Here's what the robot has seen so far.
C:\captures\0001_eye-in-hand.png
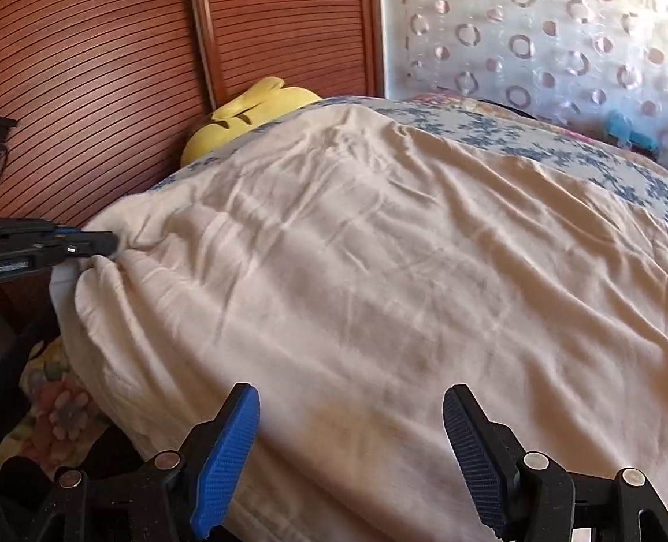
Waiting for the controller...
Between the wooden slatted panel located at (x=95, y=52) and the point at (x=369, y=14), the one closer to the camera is the wooden slatted panel located at (x=95, y=52).
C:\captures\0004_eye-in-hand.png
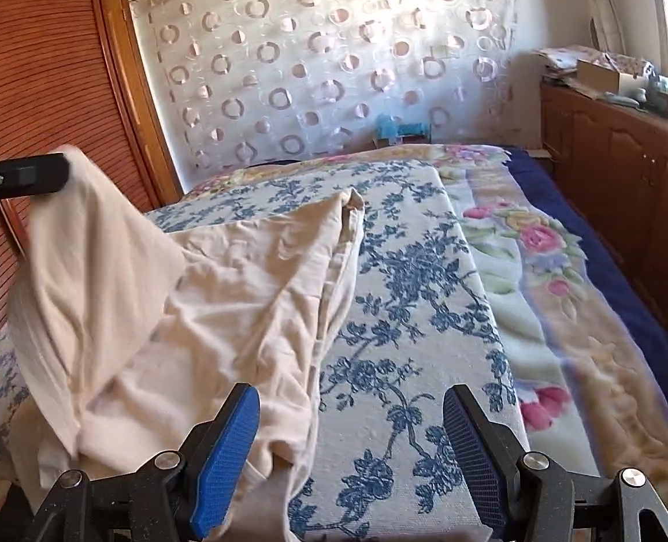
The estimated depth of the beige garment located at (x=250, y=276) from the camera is 0.297m.
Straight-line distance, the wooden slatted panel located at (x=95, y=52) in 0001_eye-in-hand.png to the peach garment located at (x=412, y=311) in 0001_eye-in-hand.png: 0.822m.
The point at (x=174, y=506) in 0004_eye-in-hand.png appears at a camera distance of 0.059m.
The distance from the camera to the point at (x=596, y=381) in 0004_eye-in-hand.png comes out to 0.412m.
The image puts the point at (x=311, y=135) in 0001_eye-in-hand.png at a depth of 0.323m.
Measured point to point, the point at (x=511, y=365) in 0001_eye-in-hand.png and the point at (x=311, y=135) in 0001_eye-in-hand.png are 0.271m apart.
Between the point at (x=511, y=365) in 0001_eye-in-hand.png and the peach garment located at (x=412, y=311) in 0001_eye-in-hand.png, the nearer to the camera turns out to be the point at (x=511, y=365) in 0001_eye-in-hand.png.
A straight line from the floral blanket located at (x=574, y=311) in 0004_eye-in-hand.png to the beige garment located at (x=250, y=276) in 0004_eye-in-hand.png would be 0.557m long.
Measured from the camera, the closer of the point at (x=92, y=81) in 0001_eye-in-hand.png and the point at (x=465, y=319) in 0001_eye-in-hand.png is the point at (x=465, y=319) in 0001_eye-in-hand.png.
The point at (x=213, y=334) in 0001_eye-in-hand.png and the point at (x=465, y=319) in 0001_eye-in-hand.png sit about 0.116m from each other.
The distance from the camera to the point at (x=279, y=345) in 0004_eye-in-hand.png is 0.203m.
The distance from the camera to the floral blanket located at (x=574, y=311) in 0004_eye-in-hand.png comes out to 0.535m.
